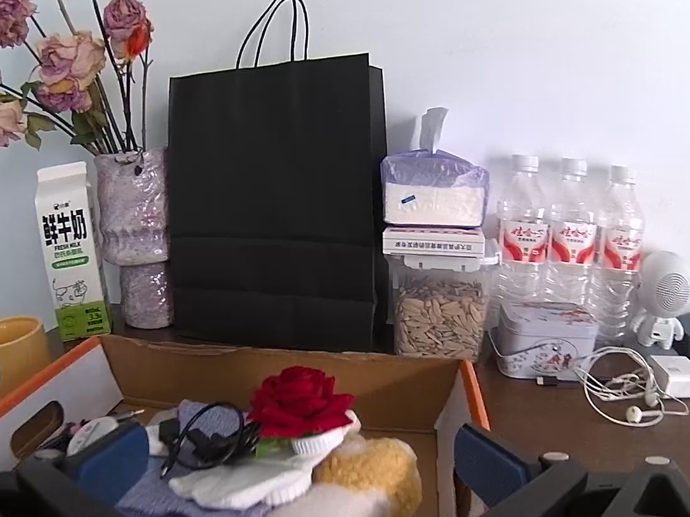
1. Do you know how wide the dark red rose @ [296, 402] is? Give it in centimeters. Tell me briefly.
In reality, the dark red rose @ [296, 402] is 3.8 centimeters wide.
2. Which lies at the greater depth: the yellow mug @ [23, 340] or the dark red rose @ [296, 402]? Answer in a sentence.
Out of the yellow mug @ [23, 340] and the dark red rose @ [296, 402], the one further from the camera is the yellow mug.
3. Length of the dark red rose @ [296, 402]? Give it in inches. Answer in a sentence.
The object referred to as the dark red rose @ [296, 402] is roughly 2.2 inches long.
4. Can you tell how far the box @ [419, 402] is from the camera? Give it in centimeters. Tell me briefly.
The box @ [419, 402] is at a depth of 36.4 centimeters.
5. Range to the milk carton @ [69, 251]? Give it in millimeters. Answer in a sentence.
The camera is separated from the milk carton @ [69, 251] by 549 millimeters.
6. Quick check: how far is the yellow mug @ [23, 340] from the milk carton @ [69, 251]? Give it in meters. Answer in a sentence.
Going straight from the yellow mug @ [23, 340] to the milk carton @ [69, 251] covers 0.187 meters.
